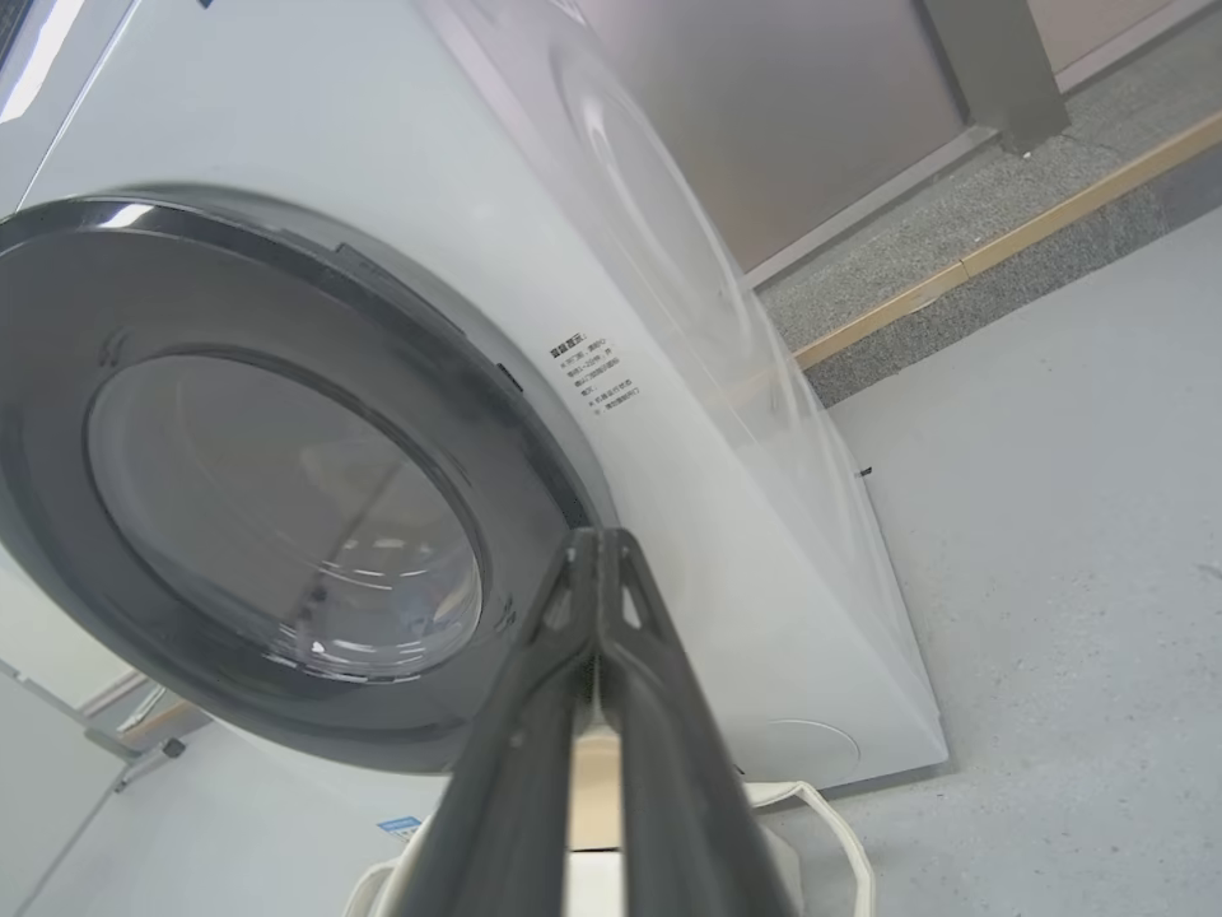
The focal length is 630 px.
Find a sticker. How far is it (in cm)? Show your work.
Position in the image: (588, 361)
Edges: (572, 336), (618, 406)
Apparent span = √((618 - 572)² + (406 - 336)²) = 84 px
True span ≈ 4.6 cm
Depth = focal length · true span / apparent span = 630 · 4.6 / 84 = 34.5 cm
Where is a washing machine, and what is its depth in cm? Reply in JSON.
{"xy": [329, 326], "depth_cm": 31.2}
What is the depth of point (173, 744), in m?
1.81
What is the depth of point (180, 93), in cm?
29.8
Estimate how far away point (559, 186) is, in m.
0.31
